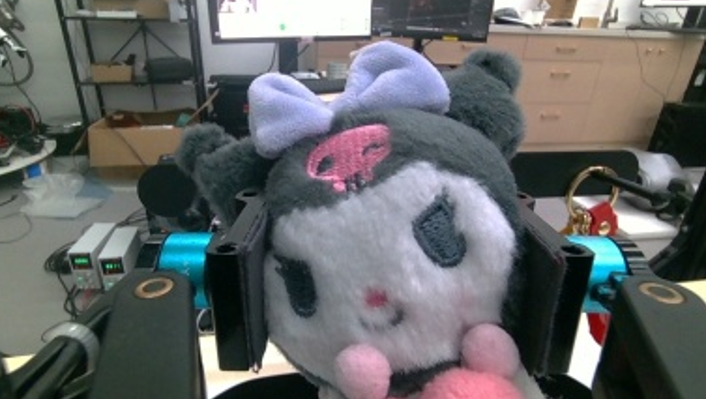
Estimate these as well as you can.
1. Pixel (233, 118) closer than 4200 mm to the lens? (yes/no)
yes
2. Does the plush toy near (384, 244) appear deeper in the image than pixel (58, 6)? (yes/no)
no
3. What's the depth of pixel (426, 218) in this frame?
approx. 77 mm
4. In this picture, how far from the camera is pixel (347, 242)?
approx. 77 mm
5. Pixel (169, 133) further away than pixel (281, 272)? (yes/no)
yes
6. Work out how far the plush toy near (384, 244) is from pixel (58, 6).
approx. 2816 mm
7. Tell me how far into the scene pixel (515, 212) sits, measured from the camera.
approx. 83 mm
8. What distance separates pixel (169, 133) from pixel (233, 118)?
approx. 552 mm
